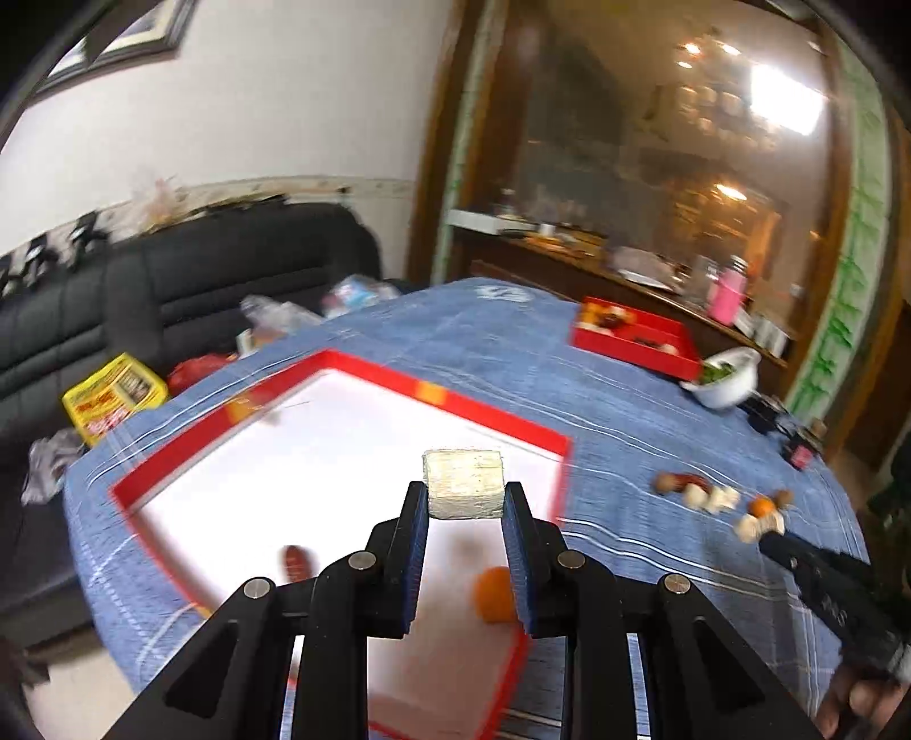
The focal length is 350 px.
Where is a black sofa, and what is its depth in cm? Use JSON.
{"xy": [171, 285], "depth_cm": 74.1}
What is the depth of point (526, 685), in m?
0.145
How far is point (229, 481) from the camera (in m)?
0.212
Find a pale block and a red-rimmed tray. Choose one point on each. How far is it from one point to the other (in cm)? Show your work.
Pale block: pixel (464, 484), depth ≈ 11.5 cm
Red-rimmed tray: pixel (342, 365), depth ≈ 35.1 cm
Offset across the image ≈ 14.0 cm
Depth offset = 35.1 − 11.5 = 23.6 cm
Distance = √(offset across the image² + depth offset²) = √(14.0² + 23.6²) = 27.4 cm
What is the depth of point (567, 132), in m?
0.945
